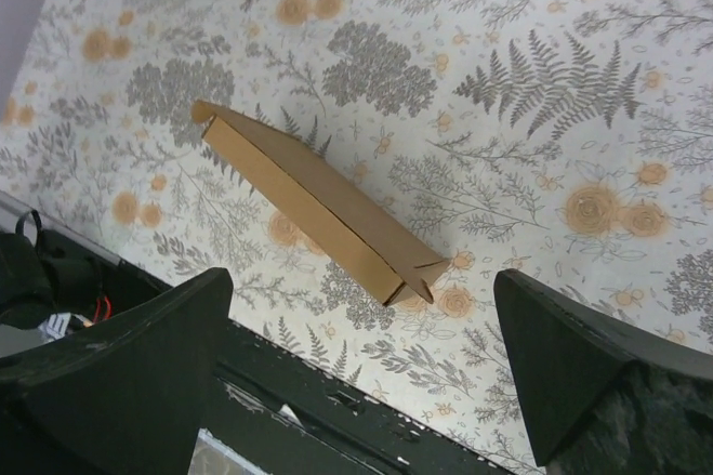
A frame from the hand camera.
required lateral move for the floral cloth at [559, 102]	right
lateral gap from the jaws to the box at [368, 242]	right by 0.3cm
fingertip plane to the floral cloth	26.6cm
